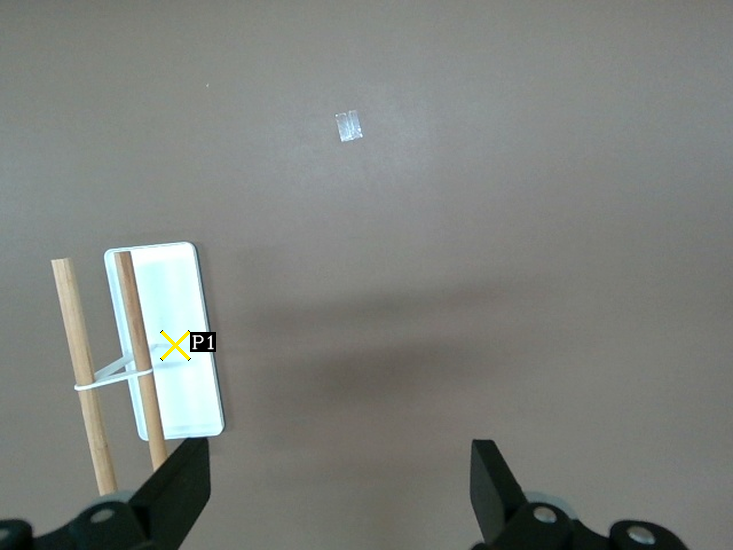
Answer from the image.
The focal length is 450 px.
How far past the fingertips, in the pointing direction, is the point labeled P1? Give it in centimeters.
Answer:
36.4 cm
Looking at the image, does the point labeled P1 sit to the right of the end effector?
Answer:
no
